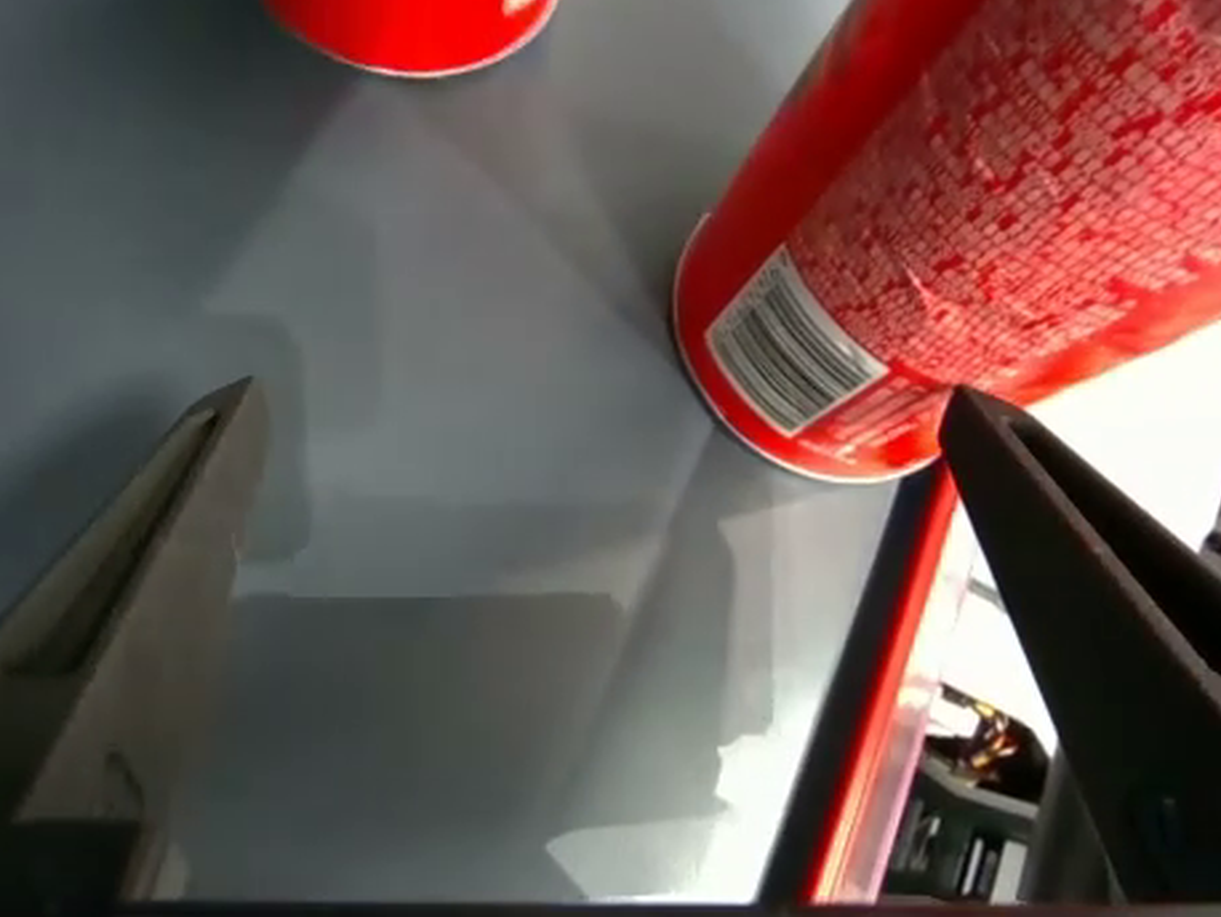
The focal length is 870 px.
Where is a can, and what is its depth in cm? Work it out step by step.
Position in the image: (406, 14)
Endpoints: (275, 17), (547, 17)
Span in pixels = 547 - 275 = 272 px
Real span ≈ 5.4 cm
Distance = focal length * real span / span in pixels = 870 * 5.4 / 272 = 17.3 cm
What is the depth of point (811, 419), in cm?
14.7
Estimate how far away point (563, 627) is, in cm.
15.3
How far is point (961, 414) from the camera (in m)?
0.119
